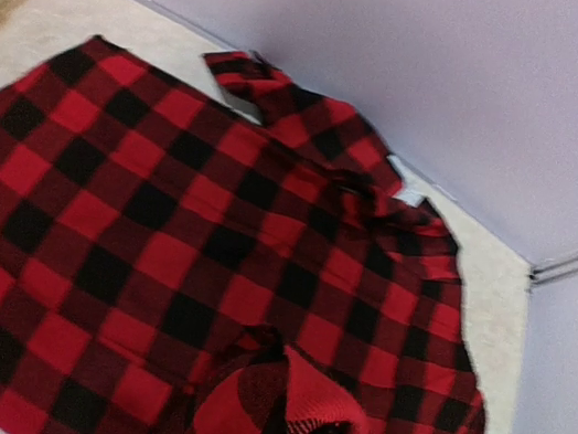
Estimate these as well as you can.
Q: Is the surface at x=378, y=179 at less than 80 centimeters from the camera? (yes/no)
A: yes
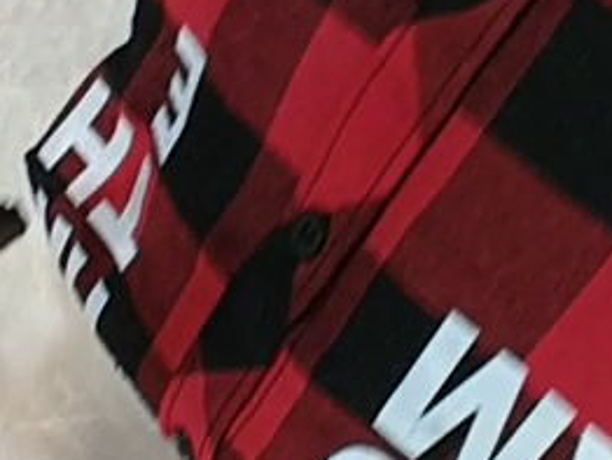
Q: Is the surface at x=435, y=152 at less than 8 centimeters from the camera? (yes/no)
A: no
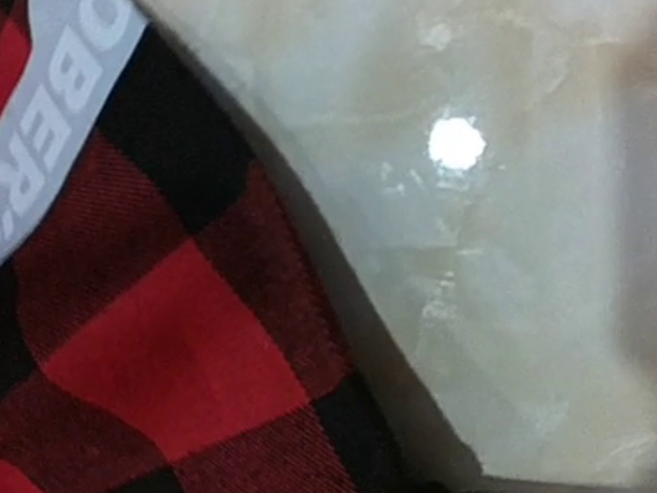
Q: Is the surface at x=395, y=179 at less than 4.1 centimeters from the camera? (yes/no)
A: no
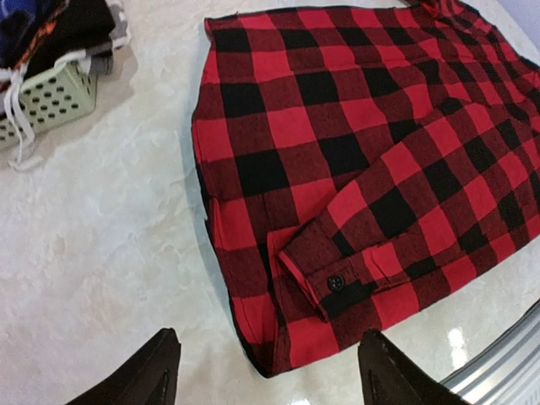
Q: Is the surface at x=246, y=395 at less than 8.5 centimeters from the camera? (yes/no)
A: no
